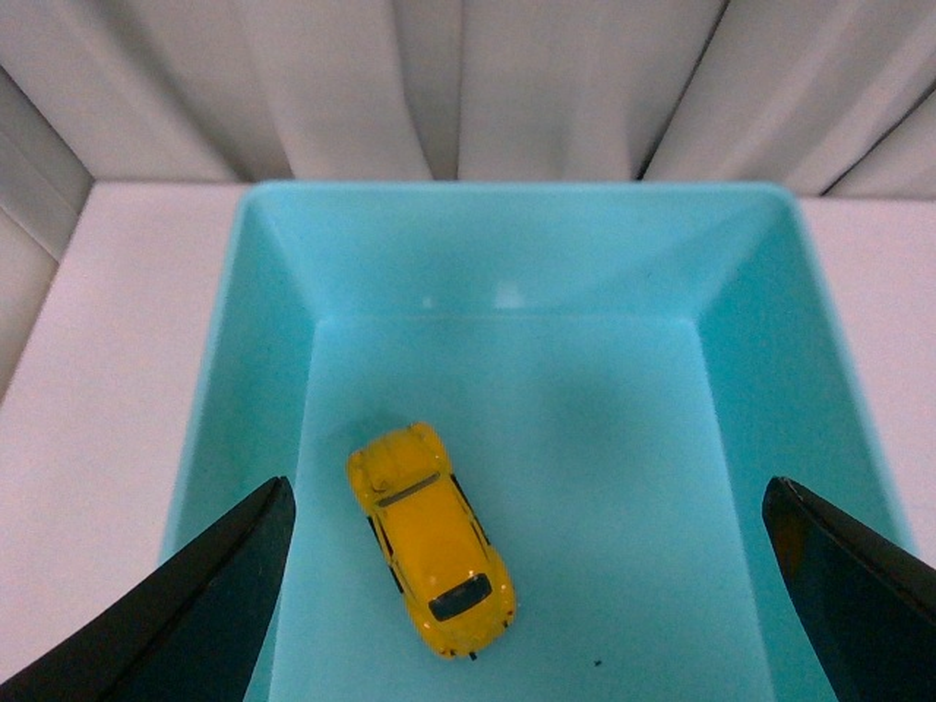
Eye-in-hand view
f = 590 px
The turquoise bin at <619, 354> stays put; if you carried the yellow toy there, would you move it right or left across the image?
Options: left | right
right

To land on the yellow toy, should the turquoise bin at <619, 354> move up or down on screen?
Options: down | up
down

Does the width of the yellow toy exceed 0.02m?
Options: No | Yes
Yes

